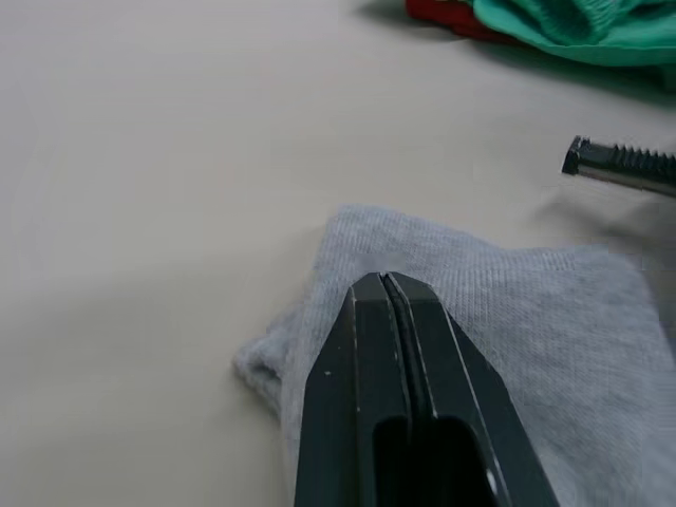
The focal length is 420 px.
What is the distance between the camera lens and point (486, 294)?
99 millimetres

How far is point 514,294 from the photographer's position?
0.10 metres

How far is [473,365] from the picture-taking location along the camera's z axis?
6.5 cm

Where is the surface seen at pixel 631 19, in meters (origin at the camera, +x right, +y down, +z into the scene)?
(0.181, -0.144, 0.253)

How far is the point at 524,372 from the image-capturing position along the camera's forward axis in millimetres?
87

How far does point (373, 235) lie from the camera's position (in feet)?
0.37

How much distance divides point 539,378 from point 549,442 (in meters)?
0.01

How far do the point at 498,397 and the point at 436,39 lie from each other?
288mm

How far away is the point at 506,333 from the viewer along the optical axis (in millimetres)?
92

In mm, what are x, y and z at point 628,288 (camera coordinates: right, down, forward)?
(72, 9, 101)

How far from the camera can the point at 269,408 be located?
99mm

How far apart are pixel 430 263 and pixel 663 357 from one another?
2.17 inches

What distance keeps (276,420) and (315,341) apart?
0.91 inches

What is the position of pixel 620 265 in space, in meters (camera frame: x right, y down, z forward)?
(0.074, 0.003, 0.107)

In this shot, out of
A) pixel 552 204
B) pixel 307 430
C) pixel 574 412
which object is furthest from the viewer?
pixel 552 204

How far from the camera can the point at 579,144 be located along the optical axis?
0.497 feet

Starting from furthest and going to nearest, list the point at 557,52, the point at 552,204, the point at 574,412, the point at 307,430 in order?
1. the point at 557,52
2. the point at 552,204
3. the point at 574,412
4. the point at 307,430

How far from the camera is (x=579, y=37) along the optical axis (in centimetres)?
25.5

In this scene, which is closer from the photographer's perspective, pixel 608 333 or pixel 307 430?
pixel 307 430

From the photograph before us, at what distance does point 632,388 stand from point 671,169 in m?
0.08

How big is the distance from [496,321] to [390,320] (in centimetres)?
3.6

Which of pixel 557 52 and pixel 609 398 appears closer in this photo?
pixel 609 398

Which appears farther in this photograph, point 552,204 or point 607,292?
point 552,204
